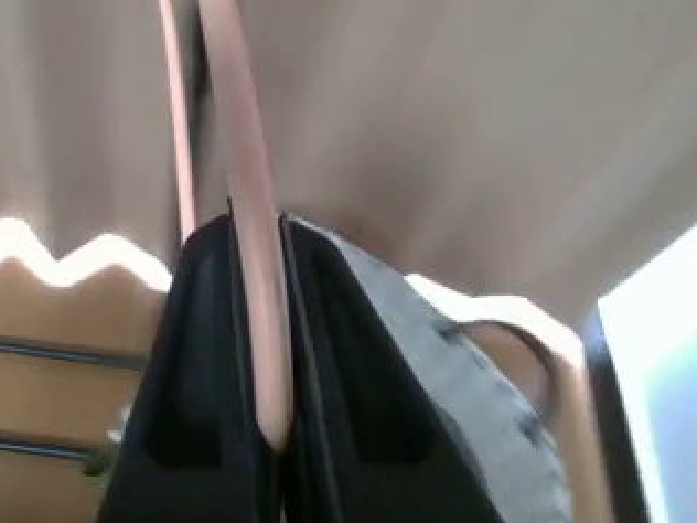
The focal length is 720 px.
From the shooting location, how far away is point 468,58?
0.95 m

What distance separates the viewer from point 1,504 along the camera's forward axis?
3.093 ft

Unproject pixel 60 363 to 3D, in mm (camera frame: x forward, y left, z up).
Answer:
(1061, 449, -160)

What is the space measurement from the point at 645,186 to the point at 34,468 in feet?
3.25

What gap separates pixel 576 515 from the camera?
1.22 metres

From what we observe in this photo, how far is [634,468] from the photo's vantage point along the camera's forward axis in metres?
1.23

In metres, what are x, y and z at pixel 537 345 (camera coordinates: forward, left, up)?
(1.349, -0.323, -0.149)

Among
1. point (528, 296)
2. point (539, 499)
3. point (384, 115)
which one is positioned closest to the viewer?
point (539, 499)

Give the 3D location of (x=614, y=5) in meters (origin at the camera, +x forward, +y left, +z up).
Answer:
(0.881, -0.292, 0.288)

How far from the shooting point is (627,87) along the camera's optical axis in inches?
38.73

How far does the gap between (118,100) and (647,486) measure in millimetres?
982

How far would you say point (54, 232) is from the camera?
1.13m

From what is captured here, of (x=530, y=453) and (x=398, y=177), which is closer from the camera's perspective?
(x=530, y=453)

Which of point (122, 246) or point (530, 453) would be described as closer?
point (530, 453)

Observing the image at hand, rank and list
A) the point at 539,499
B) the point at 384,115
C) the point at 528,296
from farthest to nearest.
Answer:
1. the point at 528,296
2. the point at 384,115
3. the point at 539,499

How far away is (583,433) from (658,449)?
0.427 ft

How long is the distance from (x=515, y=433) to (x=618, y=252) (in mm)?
590

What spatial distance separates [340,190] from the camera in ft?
3.81

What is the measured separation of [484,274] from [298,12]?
2.147 ft

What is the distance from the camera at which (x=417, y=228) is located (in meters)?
1.27

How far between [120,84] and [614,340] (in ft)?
3.02

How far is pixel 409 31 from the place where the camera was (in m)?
0.92

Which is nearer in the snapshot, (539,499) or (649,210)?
(539,499)
